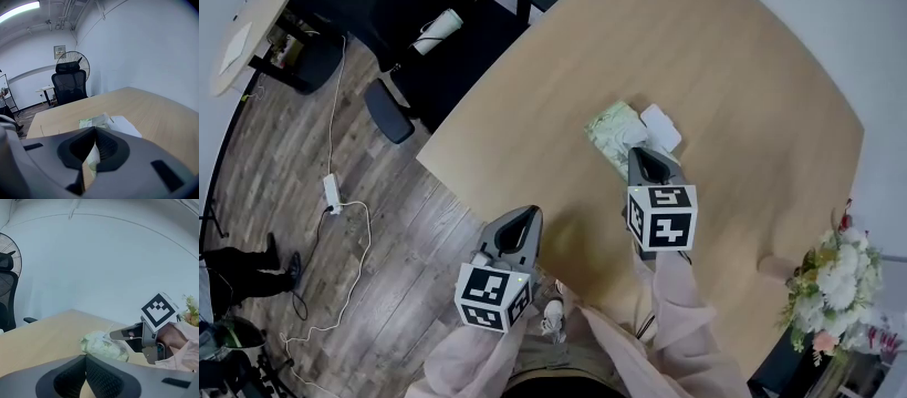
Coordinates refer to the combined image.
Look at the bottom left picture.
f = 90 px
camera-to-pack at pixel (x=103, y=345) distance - 248 millimetres
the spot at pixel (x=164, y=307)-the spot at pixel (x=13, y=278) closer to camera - The spot at pixel (x=164, y=307)
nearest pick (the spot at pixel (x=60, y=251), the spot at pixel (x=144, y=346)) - The spot at pixel (x=144, y=346)
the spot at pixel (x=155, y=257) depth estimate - 1049 millimetres
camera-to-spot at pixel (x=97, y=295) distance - 1019 millimetres
